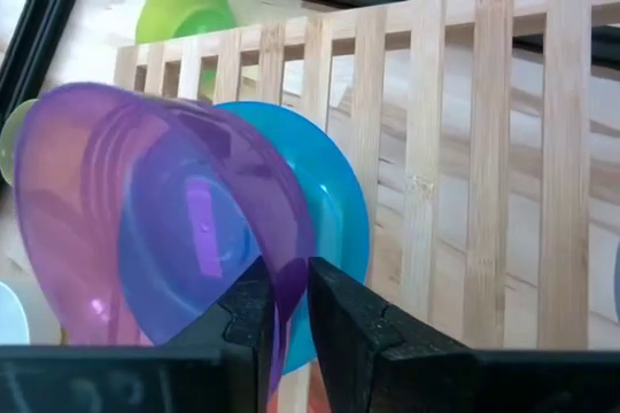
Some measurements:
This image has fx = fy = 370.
Q1. how much sideways and how much vertical for the gripper to target the blue bowl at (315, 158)
(in metres)
A1. 0.012 right, 0.023 up

Q2. What advance is still needed to bring the fingertips level with the blue bowl (metres)? Just the number.
A2. 0.046

